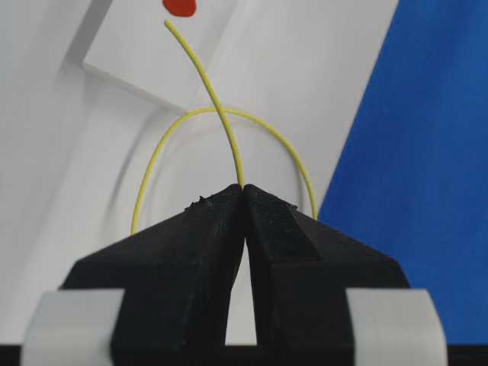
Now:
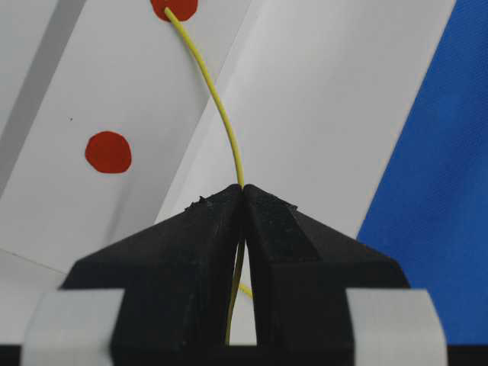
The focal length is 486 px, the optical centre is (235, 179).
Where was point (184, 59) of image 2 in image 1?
out of view
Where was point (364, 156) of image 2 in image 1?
[364, 34]
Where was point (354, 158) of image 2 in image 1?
[357, 34]
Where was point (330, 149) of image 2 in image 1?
[339, 26]
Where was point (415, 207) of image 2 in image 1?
[405, 83]
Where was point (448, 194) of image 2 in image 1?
[430, 75]
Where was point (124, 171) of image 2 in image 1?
[190, 17]
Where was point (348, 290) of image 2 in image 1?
on the gripper
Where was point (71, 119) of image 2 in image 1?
out of view
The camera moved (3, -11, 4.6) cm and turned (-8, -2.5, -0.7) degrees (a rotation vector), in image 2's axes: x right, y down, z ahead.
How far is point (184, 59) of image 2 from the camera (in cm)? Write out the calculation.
In image 1: out of view, so can't triangulate
Depth by eye ≈ 18.1 cm
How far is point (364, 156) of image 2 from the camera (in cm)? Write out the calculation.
In image 1: (364, 34)
Lens distortion: small
Corrected for the turn = (364, 34) rotated by (8, 2.5, 0.7) degrees = (397, -44)
Disparity in y = -44 - 156 = -200 px
Pixels from centre = -44 - 179 = -223 px
Depth = (focal length · move down - pixels from centre · move ahead) / disparity = (486 · (-11) - (-223) · 4.6) / (-200) = (-5346 - (-1025.8)) / (-200) = -4320.2 / (-200) = 21.6 cm
